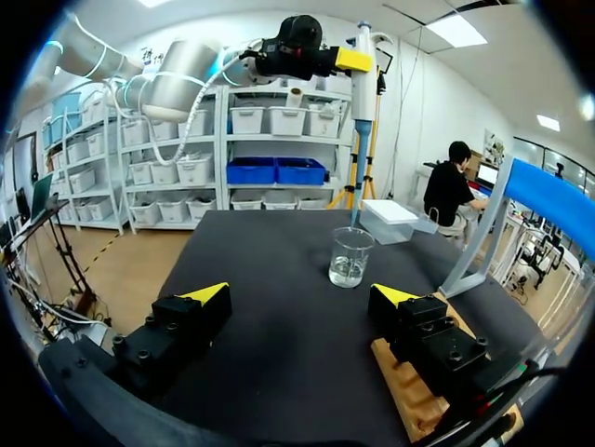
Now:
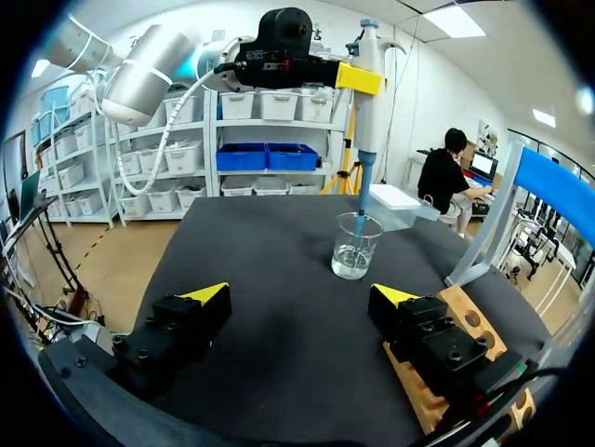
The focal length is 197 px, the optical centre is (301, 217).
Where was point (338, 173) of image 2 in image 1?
[346, 187]
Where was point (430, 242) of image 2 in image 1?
[427, 254]
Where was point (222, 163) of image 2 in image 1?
[232, 176]
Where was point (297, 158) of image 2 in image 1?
[305, 173]
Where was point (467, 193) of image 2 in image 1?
[472, 204]
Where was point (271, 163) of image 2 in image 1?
[279, 177]
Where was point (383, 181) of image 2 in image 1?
[390, 194]
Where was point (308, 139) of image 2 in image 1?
[316, 153]
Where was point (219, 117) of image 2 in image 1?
[230, 132]
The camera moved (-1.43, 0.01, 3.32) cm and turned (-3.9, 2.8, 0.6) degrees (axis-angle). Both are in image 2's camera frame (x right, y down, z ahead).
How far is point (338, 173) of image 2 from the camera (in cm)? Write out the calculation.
In image 1: (346, 187)
Lens distortion: small
Corrected for the turn = (346, 187) rotated by (3.9, -2.8, -0.6) degrees = (336, 173)
Shift in x = 336 - 338 = -2 px, too small to triangulate
Estimated depth ≈ 165.4 cm
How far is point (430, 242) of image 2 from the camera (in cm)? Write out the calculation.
In image 1: (427, 254)
Lens distortion: too large to triangulate
Estimated depth ≈ 37.3 cm
